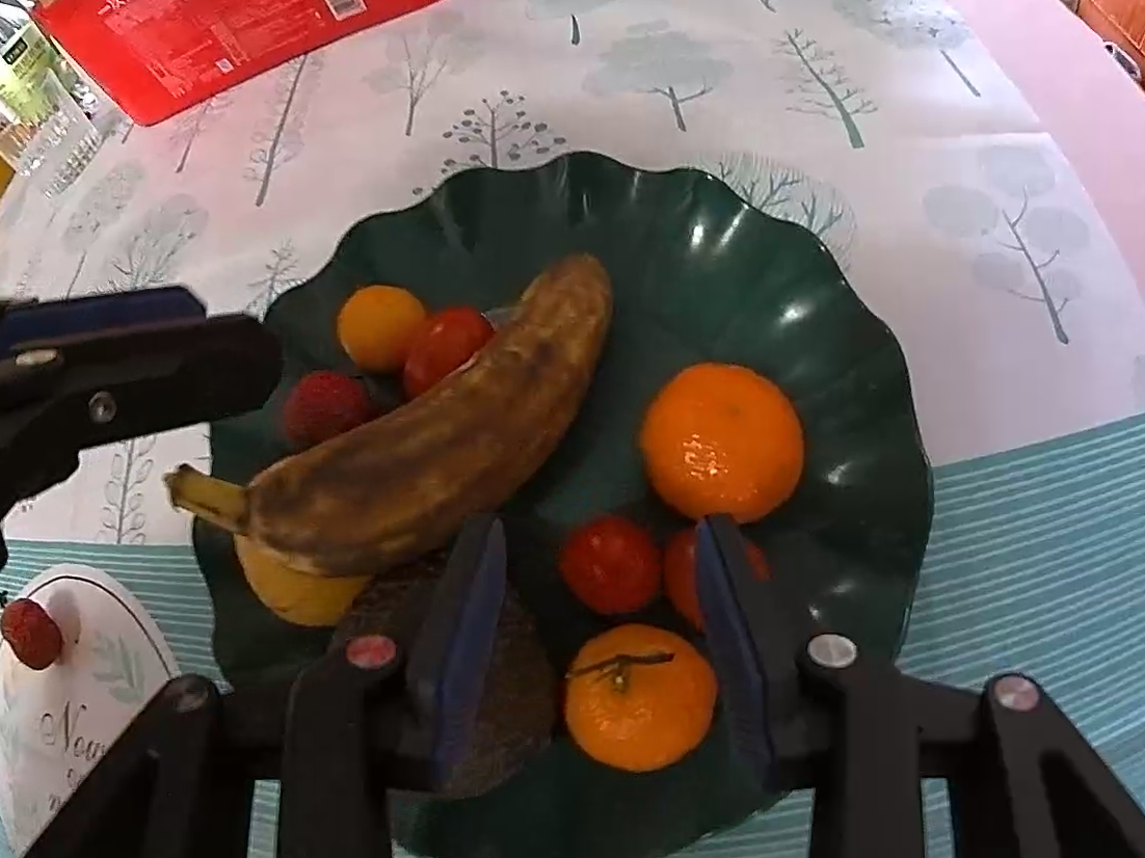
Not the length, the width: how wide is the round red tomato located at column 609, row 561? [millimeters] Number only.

28

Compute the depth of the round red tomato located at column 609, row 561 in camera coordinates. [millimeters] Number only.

163

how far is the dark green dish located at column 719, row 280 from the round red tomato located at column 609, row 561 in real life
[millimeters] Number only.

103

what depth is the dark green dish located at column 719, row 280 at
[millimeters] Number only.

214

